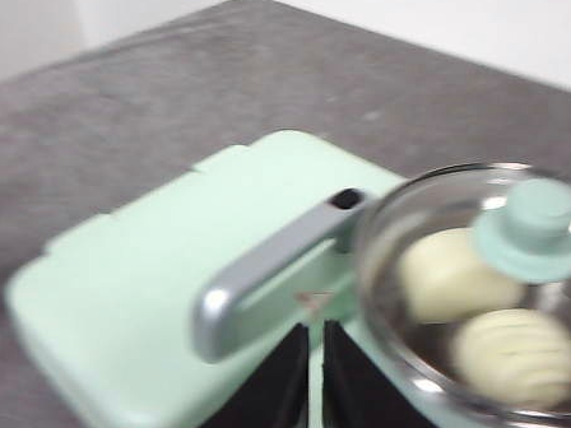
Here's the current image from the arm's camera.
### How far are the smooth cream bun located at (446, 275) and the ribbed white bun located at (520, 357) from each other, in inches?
2.2

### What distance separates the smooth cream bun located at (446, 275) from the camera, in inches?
11.8

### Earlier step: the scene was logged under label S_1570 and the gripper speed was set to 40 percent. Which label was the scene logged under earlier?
The scene was logged under label S_1570.

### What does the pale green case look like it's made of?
Smooth plastic, by the look of it

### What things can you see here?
A pale green case with a grey handle, a clear lid with a green knob, and two pale bun-like items on a dark surface.

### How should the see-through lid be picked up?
Gently, by its knob

